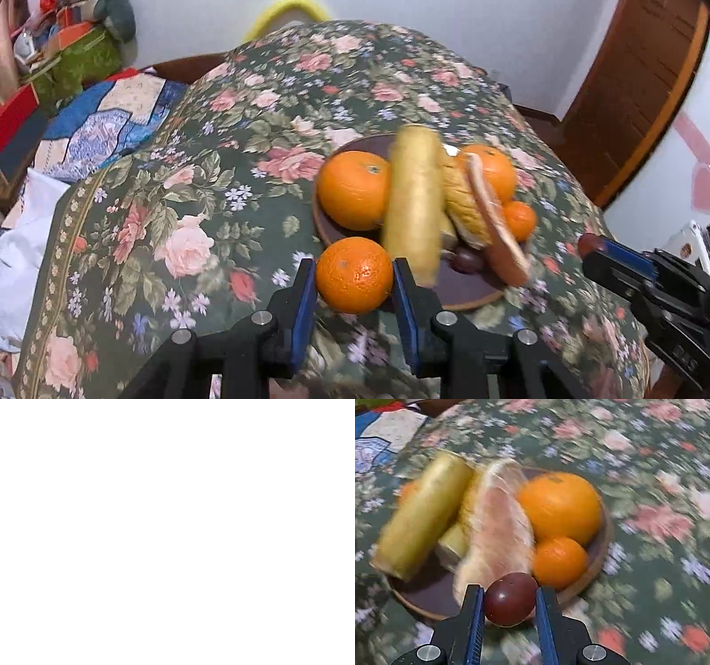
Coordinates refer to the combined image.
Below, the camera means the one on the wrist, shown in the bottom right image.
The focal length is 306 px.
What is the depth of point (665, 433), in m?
0.379
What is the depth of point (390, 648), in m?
0.198
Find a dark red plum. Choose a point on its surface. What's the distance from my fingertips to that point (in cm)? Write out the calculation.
Where the fingertips would meet: at (509, 606), depth ≈ 12.9 cm
Dark red plum: at (511, 600), depth ≈ 11.6 cm
Forward = object depth - fingertip depth = 11.6 - 12.9 = -1.3 cm
Right of the fingertips ≈ 0.1 cm
Down from the fingertips ≈ -0.6 cm
Distance = sqrt(forward^2 + right^2 + down^2) = sqrt((-1.3)^2 + 0.1^2 + (-0.6)^2) = 1.4 cm
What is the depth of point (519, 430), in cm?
42.5
